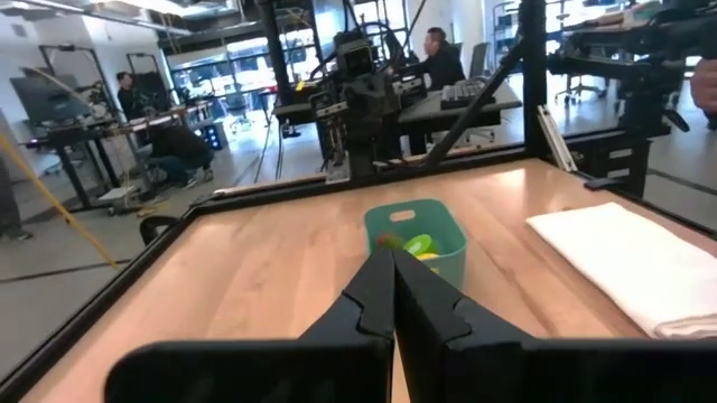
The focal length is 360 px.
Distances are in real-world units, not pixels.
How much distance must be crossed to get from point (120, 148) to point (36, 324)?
7.144 ft

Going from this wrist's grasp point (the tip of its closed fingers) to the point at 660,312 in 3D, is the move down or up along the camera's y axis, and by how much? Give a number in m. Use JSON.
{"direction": "down", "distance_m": 0.064}

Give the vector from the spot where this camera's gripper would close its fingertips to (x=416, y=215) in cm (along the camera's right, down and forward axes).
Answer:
(6.0, -0.6, 35.6)

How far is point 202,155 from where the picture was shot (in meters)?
3.758

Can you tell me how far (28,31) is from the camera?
3.666 m

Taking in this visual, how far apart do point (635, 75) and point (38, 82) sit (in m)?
4.513

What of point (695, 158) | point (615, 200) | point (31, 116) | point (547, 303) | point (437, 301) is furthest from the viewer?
point (31, 116)

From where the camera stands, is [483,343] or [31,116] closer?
[483,343]

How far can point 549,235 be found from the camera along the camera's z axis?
0.435m

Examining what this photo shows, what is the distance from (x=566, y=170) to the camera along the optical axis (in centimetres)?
64.3

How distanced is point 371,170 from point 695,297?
21.43 inches

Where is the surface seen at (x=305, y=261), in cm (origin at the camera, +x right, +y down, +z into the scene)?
(-7.7, 7.7, 50.0)

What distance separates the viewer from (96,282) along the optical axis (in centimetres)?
234.0

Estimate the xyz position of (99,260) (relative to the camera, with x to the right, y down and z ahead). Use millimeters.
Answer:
(-1948, 408, 2671)

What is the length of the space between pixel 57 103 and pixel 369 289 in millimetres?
4543

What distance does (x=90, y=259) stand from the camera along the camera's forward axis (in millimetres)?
2723

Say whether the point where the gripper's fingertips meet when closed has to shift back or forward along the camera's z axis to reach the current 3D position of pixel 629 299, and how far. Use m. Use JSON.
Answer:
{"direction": "forward", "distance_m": 0.189}

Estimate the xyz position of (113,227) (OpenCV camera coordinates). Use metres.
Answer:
(-2.268, 0.205, 3.296)

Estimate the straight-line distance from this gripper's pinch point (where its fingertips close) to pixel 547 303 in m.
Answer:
0.290

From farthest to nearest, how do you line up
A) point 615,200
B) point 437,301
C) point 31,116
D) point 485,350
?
point 31,116 → point 615,200 → point 437,301 → point 485,350

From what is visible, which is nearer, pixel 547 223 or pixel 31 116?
pixel 547 223

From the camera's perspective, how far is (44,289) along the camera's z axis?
2360 millimetres

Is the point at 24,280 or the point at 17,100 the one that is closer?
the point at 24,280

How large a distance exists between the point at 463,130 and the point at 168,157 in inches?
145.26

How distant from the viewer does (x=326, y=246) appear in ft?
1.737

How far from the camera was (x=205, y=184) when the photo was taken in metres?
3.690

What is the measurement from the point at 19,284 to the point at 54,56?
2.428 meters
